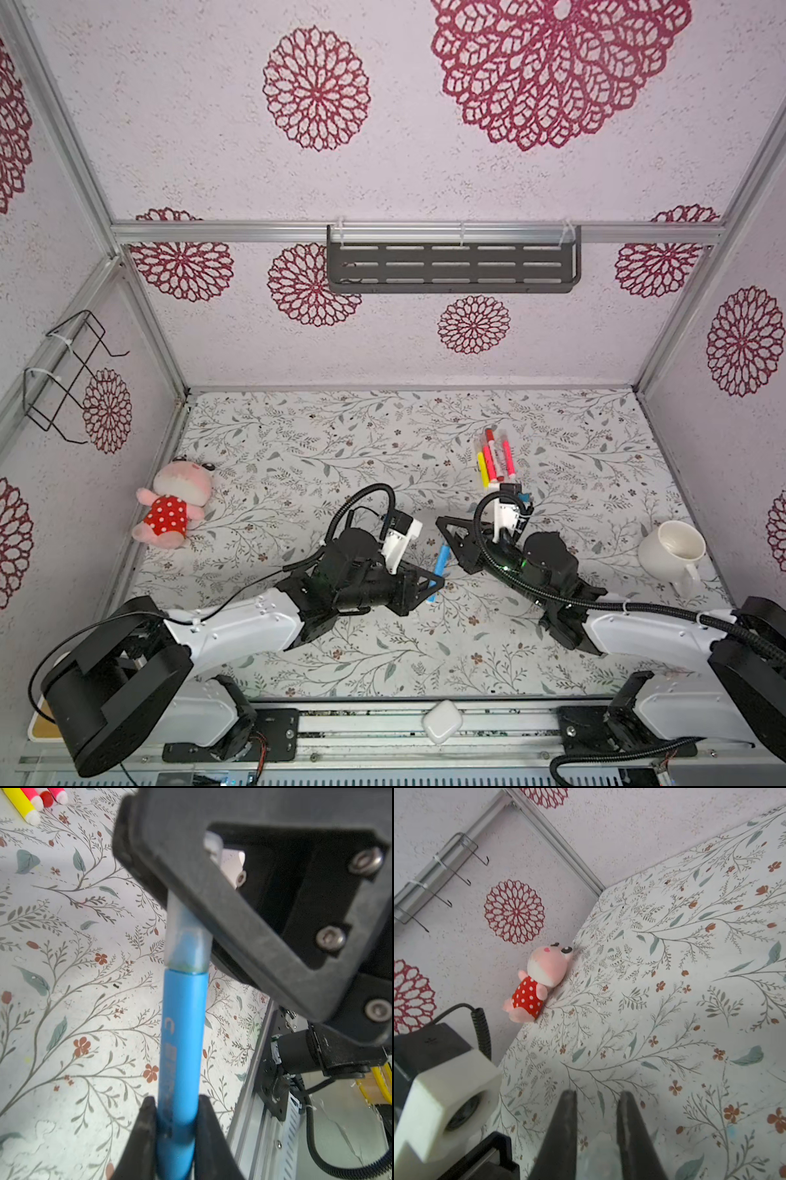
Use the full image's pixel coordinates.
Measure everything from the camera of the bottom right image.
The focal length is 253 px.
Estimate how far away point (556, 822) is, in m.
0.736
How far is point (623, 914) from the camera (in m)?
0.593
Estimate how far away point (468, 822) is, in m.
0.654
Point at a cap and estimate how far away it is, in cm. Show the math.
Location: (601, 1153)
Opposite edges: (577, 1163), (620, 1163)
Size in the image = 620 - 577 = 43 px
Physical size ~ 1.1 cm
Depth = focal length * physical size / size in the image = 253 * 1.1 / 43 = 6.5 cm
